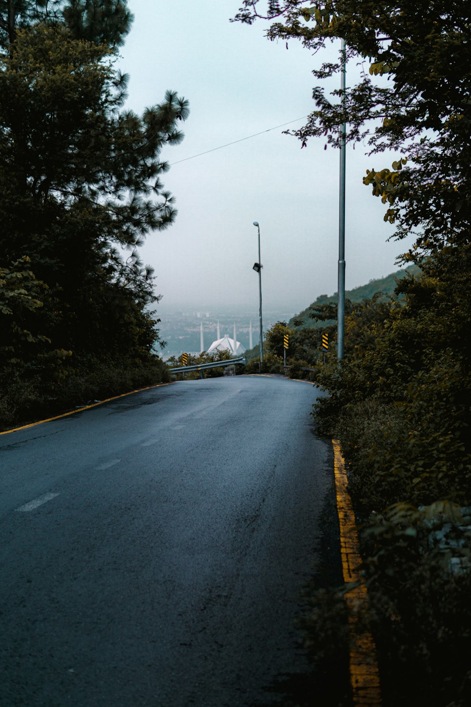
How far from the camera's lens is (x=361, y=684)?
3144mm

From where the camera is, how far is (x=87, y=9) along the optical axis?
1918cm

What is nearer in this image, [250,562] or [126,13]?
[250,562]

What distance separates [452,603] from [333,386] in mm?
9179

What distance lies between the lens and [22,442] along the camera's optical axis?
9521mm

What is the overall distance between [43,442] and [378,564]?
726 cm

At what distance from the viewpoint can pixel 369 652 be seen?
345cm

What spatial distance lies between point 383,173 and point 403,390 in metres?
4.61

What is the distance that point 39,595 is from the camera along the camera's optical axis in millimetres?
4126

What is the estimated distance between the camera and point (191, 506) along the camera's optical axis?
245 inches

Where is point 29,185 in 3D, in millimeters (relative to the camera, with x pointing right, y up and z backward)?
(-6070, 4946, -16661)

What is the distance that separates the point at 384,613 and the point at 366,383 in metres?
8.65

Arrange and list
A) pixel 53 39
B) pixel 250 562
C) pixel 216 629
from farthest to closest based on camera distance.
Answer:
1. pixel 53 39
2. pixel 250 562
3. pixel 216 629

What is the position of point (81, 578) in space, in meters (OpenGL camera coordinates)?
(-1.19, -1.74, -4.39)

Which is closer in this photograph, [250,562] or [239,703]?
[239,703]

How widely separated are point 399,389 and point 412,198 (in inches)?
190

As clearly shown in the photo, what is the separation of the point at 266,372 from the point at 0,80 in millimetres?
31091

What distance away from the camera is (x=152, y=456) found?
28.1 ft

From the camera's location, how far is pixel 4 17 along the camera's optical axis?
18746 mm

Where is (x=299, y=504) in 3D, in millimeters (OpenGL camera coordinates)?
(720, -1707, -6409)

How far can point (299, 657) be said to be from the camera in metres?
3.40

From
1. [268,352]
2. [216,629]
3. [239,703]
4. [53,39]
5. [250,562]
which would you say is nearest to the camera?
[239,703]
